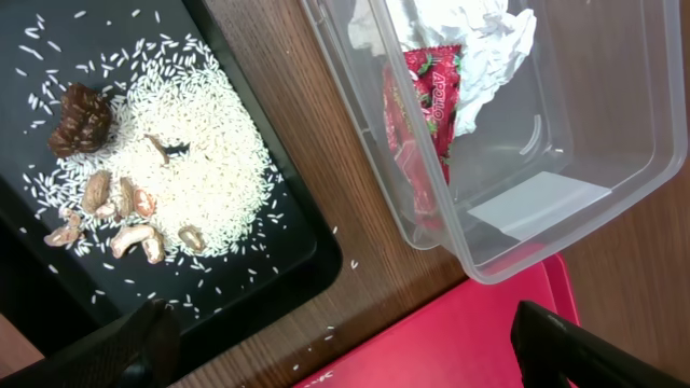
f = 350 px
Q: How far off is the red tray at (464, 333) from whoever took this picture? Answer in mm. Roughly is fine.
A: Approximately 349 mm
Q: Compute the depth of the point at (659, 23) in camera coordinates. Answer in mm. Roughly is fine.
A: Approximately 220 mm
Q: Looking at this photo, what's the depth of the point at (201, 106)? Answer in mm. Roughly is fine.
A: Approximately 237 mm
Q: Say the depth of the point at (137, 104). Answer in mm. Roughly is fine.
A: Approximately 226 mm
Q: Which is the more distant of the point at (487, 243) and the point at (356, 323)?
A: The point at (356, 323)
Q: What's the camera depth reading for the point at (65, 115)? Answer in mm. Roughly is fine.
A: Approximately 197 mm
